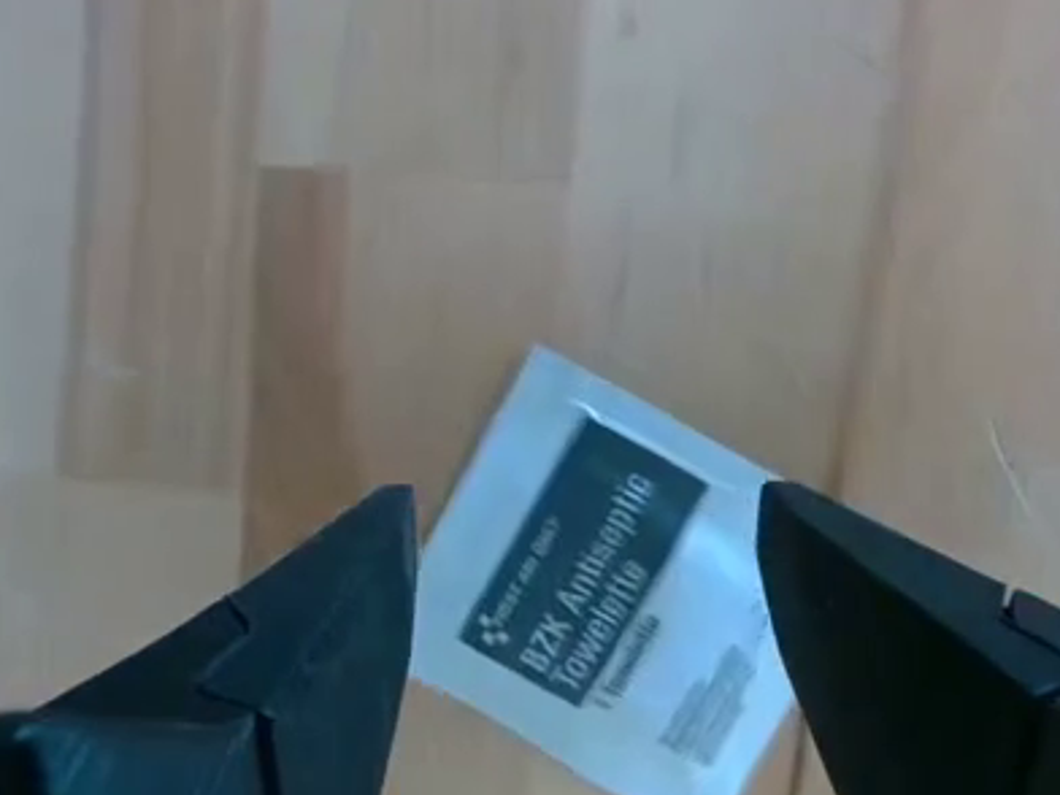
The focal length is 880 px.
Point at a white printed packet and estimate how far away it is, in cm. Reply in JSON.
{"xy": [593, 620], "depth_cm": 12.3}
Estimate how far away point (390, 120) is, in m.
0.12
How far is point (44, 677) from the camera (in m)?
0.13
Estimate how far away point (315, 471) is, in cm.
12.4
